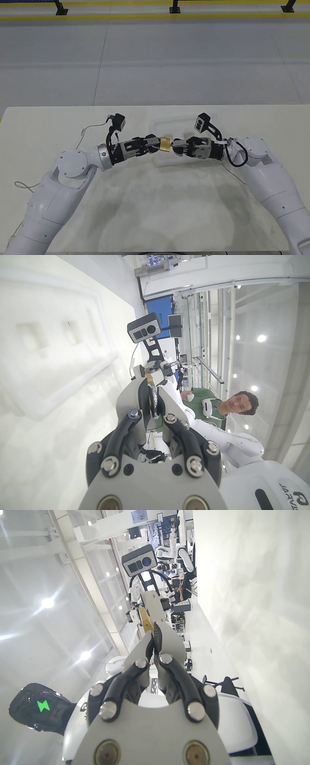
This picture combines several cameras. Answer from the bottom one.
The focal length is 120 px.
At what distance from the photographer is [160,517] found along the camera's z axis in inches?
140.02

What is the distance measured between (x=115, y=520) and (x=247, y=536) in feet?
16.852

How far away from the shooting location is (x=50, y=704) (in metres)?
0.435

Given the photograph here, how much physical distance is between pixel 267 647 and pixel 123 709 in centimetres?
29.4

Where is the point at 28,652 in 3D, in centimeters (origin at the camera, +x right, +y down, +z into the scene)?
(-290.0, 48.8, 244.7)

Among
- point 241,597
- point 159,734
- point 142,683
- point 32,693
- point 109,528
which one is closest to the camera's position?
point 159,734

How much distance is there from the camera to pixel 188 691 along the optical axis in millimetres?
69

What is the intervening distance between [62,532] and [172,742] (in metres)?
5.138

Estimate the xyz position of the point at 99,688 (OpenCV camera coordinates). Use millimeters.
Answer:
(-36, 36, 73)

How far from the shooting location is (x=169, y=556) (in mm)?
2140

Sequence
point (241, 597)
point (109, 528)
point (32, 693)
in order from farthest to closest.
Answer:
1. point (109, 528)
2. point (32, 693)
3. point (241, 597)

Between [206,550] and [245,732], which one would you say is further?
[206,550]

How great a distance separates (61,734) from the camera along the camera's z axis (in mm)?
434

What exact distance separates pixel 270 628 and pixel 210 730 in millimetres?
258

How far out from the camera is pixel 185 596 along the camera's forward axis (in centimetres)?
269.0

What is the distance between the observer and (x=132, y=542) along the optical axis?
5.403m

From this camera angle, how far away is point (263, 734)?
28.7 cm

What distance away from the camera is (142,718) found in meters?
0.057

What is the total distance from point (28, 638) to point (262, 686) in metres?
3.874

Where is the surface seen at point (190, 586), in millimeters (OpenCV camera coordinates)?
(832, -1071, 2690)

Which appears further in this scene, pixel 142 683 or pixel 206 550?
pixel 206 550

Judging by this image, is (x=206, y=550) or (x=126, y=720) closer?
(x=126, y=720)

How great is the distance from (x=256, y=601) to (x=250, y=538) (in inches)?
5.13
